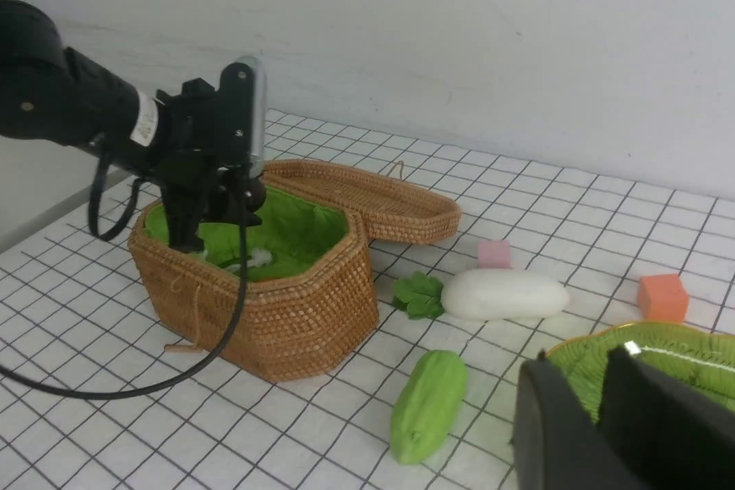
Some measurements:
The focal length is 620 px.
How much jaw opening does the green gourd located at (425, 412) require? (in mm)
50 mm

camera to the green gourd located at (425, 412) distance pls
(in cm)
52.4 cm

